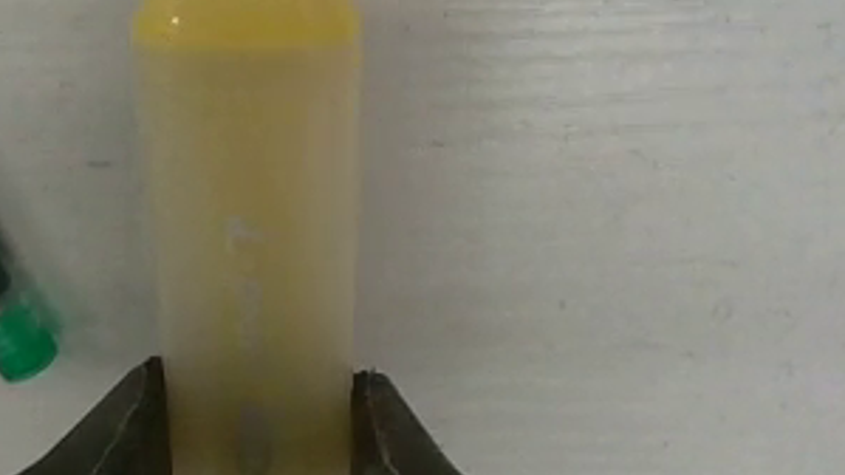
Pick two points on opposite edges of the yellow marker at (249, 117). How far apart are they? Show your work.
Real size ≈ 2.4 cm
Endpoints: (142, 117), (354, 117)
Size in the image = 354 − 142 = 212 px
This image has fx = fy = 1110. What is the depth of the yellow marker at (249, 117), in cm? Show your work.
Distance from the camera = focal length × real size / size in the image = 1110 × 2.4 / 212 = 12.6 cm
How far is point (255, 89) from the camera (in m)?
0.119
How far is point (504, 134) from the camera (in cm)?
14.6
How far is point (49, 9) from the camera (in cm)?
13.8
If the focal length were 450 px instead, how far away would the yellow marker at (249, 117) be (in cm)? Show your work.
Distance from the camera = focal length × real size / size in the image = 450 × 2.4 / 212 = 5.1 cm
